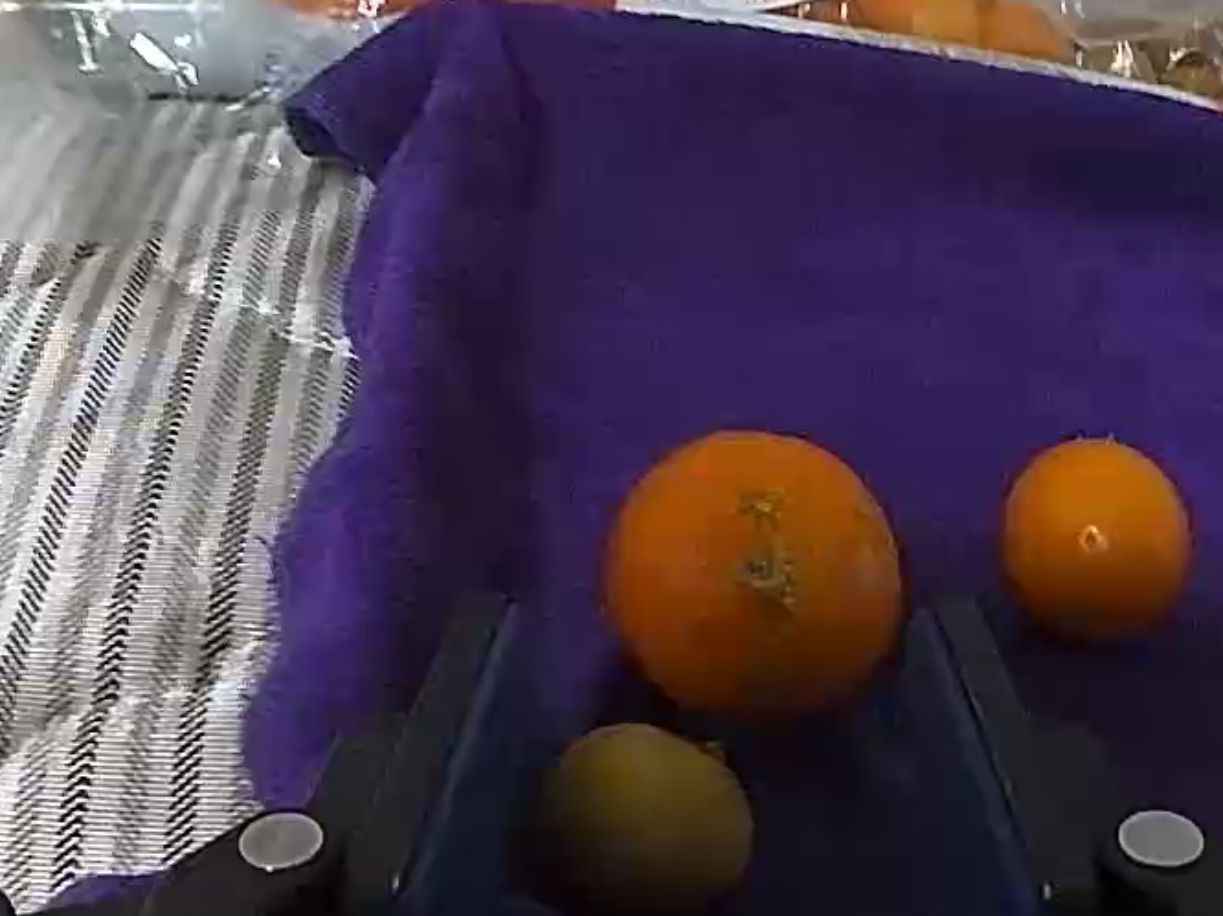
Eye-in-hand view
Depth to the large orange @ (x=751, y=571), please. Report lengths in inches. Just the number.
5.5
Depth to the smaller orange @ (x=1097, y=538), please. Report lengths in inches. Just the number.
6.4
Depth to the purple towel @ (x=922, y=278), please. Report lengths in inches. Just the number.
9.5
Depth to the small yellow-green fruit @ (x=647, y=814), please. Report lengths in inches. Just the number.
4.8
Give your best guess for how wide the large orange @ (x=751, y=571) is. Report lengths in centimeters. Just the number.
3.9
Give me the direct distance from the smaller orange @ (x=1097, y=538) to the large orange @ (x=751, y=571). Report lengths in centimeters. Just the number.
5.8
